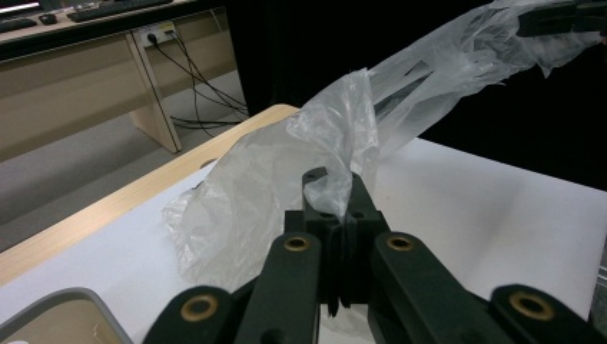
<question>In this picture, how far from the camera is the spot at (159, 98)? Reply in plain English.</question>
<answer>Approximately 5.4 ft.</answer>
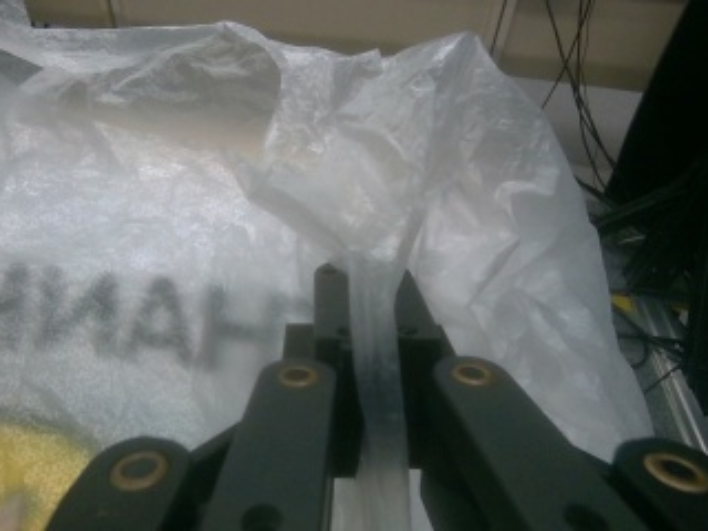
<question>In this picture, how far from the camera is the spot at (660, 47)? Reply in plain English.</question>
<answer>Approximately 4.5 ft.</answer>
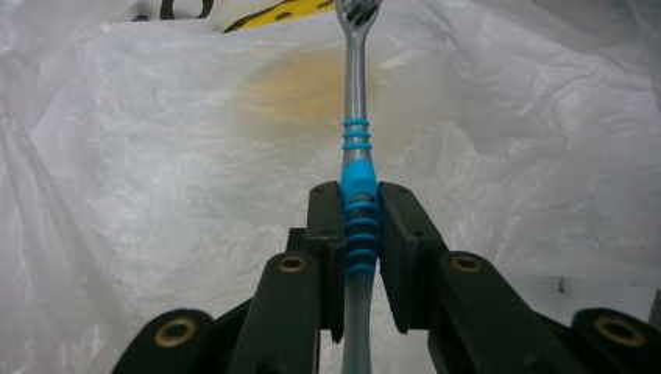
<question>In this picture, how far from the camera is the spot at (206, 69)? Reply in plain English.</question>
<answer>Approximately 0.9 ft.</answer>
